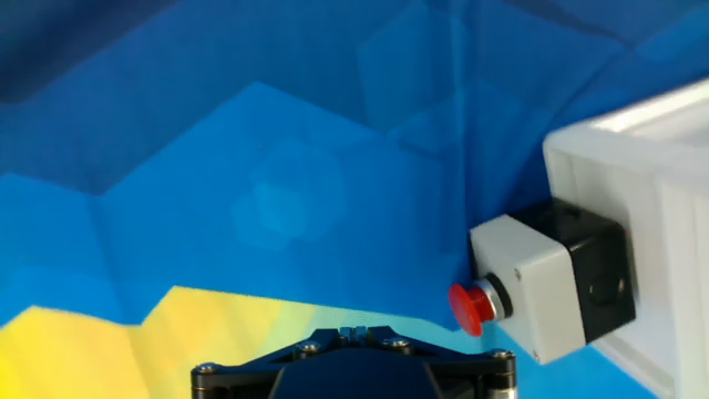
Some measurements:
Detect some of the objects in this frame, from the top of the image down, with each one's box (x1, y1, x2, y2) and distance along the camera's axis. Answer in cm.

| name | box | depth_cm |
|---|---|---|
| white plastic bin | [544, 80, 709, 399] | 27.8 |
| red emergency stop button | [448, 284, 495, 337] | 32.0 |

